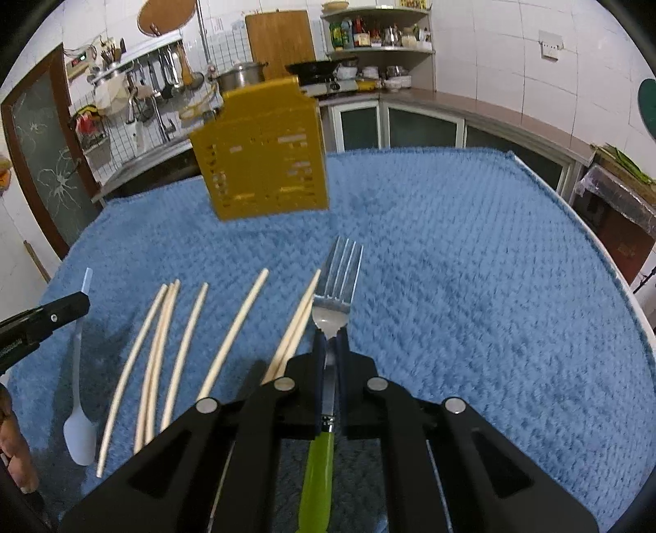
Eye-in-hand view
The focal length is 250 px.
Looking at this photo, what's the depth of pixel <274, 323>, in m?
0.197 m
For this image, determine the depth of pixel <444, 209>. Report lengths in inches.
11.1 in
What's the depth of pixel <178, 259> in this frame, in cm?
27.4 cm
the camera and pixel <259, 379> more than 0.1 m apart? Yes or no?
yes
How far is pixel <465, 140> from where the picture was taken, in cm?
86.1 cm
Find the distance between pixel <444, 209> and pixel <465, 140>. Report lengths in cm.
87.4 cm
